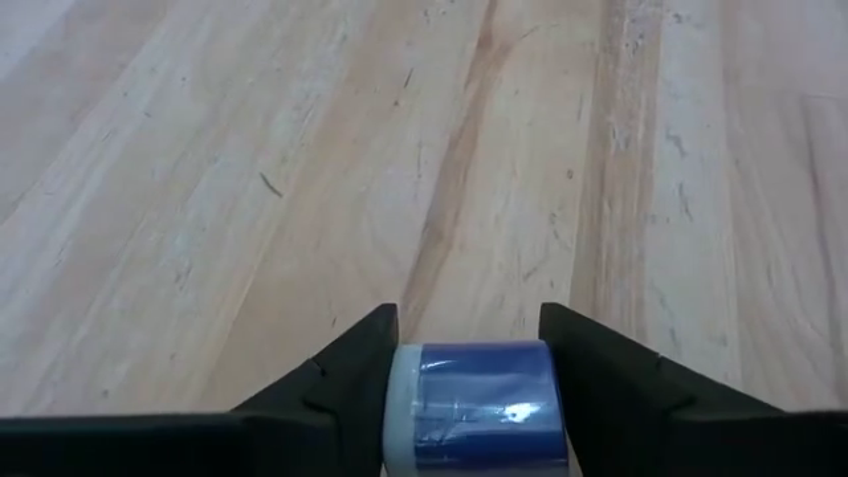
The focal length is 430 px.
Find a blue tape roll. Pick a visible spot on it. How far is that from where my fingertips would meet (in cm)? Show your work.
Where the fingertips would meet: at (467, 318), depth ~ 11.0 cm
Blue tape roll: at (478, 406), depth ~ 8.1 cm
Ahead = object depth - fingertip depth = 8.1 - 11.0 = -2.9 cm
Right of the fingertips ~ 0.0 cm
Down from the fingertips ~ 1.2 cm
Straight-line distance = sqrt(ahead**2 + right**2 + down**2) = sqrt((-2.9)**2 + 0.0**2 + 1.2**2) = 3.1 cm
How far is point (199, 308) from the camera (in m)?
0.128
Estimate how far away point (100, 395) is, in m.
0.118
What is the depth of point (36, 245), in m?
0.139
